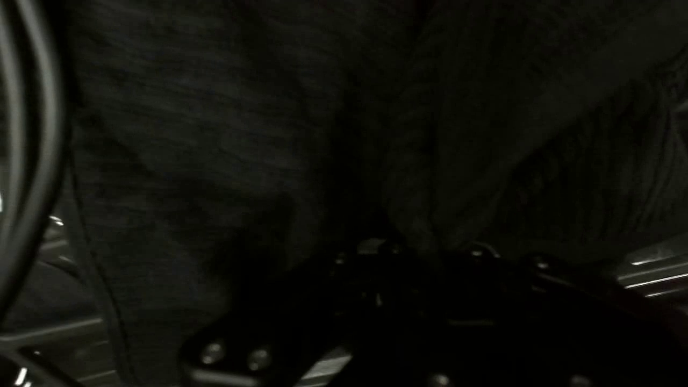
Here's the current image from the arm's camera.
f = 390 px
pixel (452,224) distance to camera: 13.0 cm
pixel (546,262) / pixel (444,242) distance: 3.1 cm
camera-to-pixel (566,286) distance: 11.0 cm
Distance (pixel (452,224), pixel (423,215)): 1.0 cm
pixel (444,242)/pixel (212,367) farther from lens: Pixel (444,242)
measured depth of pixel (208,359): 8.0 cm
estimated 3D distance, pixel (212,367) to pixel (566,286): 9.4 cm
